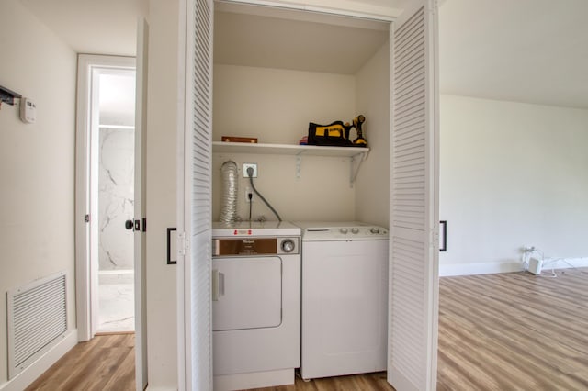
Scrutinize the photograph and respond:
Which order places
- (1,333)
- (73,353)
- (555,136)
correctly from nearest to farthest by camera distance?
1. (1,333)
2. (73,353)
3. (555,136)

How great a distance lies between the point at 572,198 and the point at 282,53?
227 inches

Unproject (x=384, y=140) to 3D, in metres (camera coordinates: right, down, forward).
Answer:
(0.70, -0.43, 1.99)

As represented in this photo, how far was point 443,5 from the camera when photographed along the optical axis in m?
1.97

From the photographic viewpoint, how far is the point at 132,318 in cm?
272

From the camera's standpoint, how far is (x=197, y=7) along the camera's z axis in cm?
121

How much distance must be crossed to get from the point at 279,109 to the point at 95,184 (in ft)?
5.97

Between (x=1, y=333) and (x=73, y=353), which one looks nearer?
(x=1, y=333)

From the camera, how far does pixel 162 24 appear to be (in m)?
1.55

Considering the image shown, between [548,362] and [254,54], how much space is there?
11.2ft

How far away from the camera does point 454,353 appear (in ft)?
6.78

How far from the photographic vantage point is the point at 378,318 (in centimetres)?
179

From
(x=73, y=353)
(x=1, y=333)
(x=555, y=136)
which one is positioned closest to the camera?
(x=1, y=333)

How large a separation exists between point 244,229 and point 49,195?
1560 mm

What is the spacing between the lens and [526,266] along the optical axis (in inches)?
169

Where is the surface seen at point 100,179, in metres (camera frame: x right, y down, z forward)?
(-2.97, -0.25, 3.93)

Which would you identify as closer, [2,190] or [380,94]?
[2,190]

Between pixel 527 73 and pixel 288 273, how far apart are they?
3.90 m

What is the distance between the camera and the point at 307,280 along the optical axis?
172 centimetres

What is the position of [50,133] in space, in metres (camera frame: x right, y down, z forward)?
(-1.85, -0.47, 1.94)

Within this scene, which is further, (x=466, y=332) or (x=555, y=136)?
(x=555, y=136)

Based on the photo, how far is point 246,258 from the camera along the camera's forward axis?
168 centimetres

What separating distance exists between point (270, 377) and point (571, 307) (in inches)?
141
